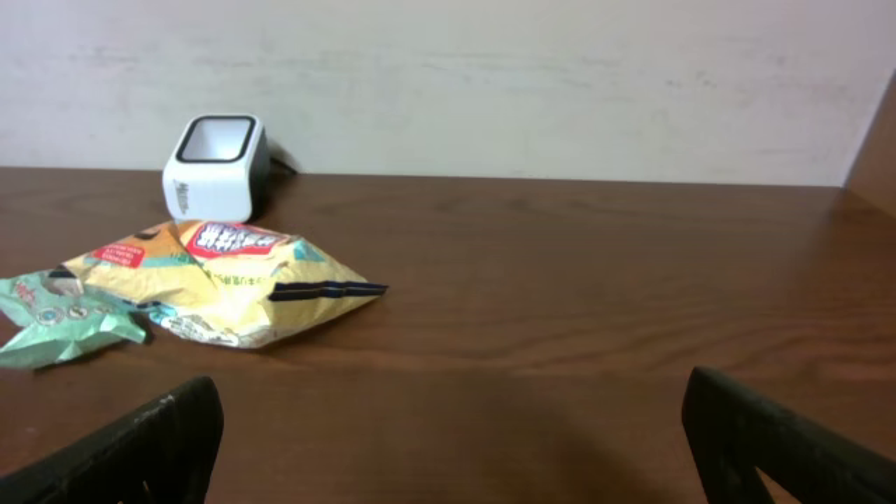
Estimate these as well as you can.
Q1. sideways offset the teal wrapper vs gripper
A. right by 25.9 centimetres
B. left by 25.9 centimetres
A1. B.

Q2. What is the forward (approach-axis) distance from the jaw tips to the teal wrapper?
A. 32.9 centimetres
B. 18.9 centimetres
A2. B.

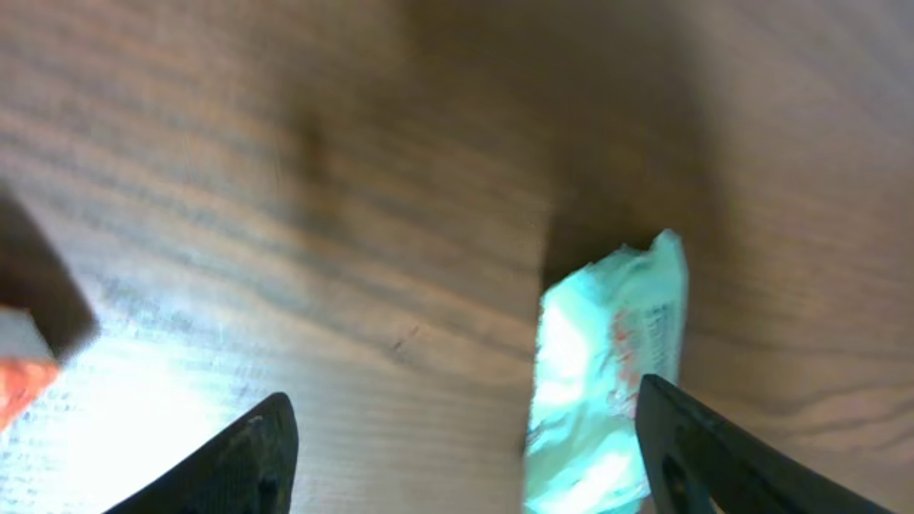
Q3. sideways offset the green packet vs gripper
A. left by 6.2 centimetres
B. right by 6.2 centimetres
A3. B.

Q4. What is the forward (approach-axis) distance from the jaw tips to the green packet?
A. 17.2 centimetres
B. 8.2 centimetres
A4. B.

